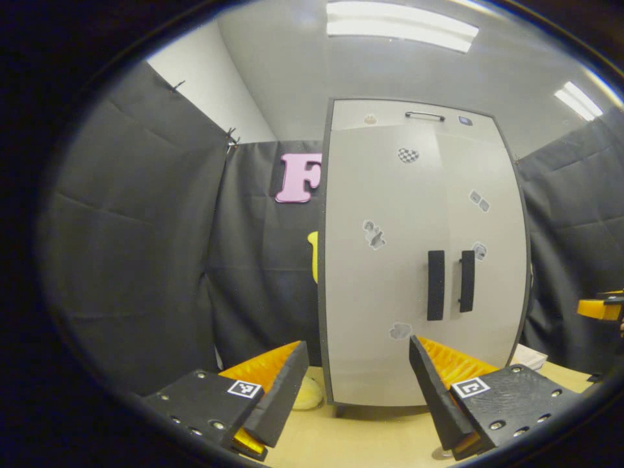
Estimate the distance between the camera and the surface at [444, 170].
371 millimetres

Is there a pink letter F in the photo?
Yes, a pink letter F hangs against the dark backdrop.

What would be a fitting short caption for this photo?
Gripper facing a closed cabinet

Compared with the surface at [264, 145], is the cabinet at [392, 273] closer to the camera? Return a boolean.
True

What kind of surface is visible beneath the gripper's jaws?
A light wooden tabletop

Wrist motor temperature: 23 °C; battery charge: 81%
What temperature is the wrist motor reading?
The wrist motor is reading 23 °C.

